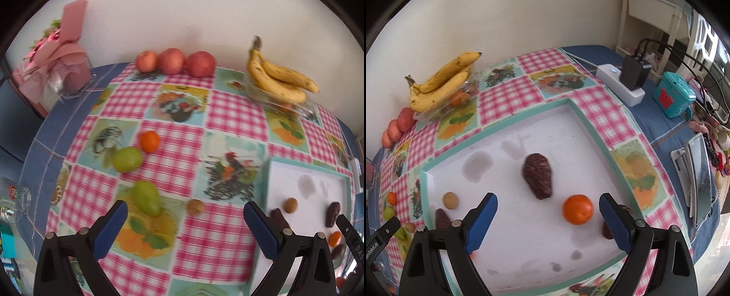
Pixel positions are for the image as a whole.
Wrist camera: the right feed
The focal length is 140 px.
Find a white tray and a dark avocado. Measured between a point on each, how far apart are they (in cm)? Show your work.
White tray: at (584, 127), depth: about 19.6 cm
Dark avocado: at (538, 179), depth: about 15.6 cm
Difference across the image: about 9.3 cm
Depth difference = 19.6 - 15.6 = 4.0 cm
Total distance = sqrt(difference across the image^2 + depth difference^2) = sqrt(9.3^2 + 4.0^2) = 10.1 cm
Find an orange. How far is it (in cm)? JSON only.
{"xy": [578, 209], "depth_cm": 13.7}
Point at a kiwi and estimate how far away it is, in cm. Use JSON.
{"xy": [451, 200], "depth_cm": 15.9}
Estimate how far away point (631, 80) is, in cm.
19.6
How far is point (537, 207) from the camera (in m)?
0.17
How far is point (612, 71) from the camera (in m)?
0.23
